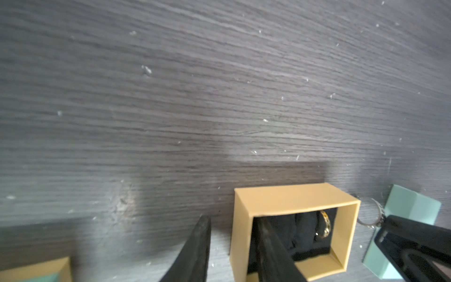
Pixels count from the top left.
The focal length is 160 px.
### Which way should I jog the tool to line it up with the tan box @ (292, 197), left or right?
right

